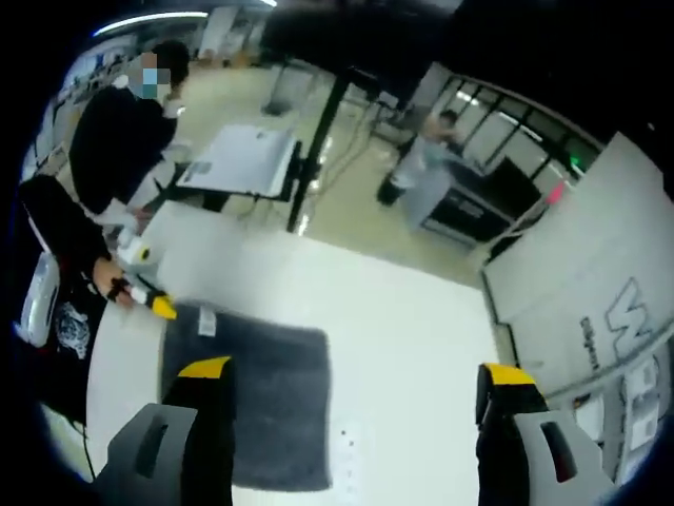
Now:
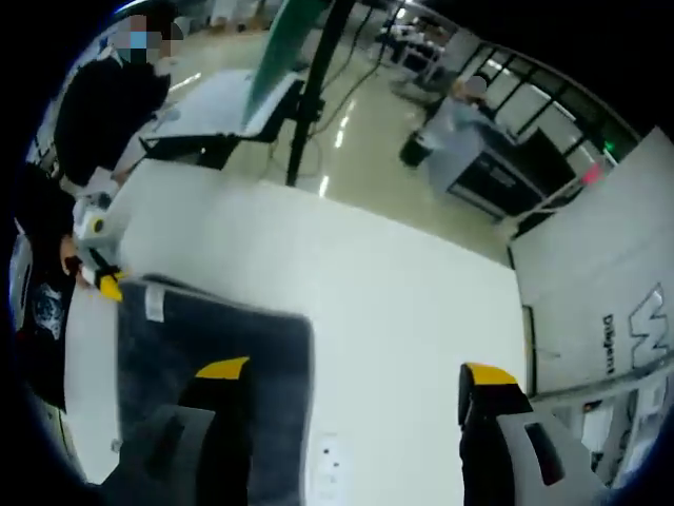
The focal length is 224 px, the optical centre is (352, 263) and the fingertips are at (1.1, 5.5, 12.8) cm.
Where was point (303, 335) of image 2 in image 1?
[320, 346]
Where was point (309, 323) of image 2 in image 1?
[325, 335]
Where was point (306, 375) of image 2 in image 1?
[325, 379]
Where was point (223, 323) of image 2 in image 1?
[258, 335]
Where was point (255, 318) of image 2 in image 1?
[281, 332]
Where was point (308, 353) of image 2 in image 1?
[325, 360]
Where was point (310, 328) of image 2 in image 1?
[326, 339]
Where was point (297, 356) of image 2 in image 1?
[318, 360]
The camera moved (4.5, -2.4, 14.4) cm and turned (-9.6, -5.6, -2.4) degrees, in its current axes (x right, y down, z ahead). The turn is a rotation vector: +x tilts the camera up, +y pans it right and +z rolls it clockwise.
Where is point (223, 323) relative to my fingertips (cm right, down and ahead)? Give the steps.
Same point in image 1: (258, 335)
Lens distortion: too large to triangulate
Estimated depth: about 28.5 cm
Right of the camera: about -19.1 cm
Down from the camera: about 8.8 cm
Offset = (right, down, depth) - fingertips = (-19.1, 8.8, 28.5) - (1.1, 5.5, 12.8) = (-20.2, 3.3, 15.7) cm
Between the fingers? no
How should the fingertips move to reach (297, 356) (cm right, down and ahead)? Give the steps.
Same point in image 1: (318, 360)
Lens distortion: small
Without the rotation = (318, 360) rotated by (9.6, 5.6, 2.4) degrees = (338, 316)
Disparity in x = 338 - 297 = 41 px
Pixels from centre = 338 - 352 = -14 px
Depth = (focal length * move right - pixels from centre * move ahead) / disparity = (224 * 4.5 - (-14) * 14.4) / 41 = (1008 - (-201.6)) / 41 = 1209.6 / 41 = 29.5 cm
Right of the camera: about -7.9 cm
Down from the camera: about 13.3 cm
Offset = (right, down, depth) - fingertips = (-7.9, 13.3, 29.5) - (1.1, 5.5, 12.8) = (-9.0, 7.8, 16.7) cm
Between the fingers? no
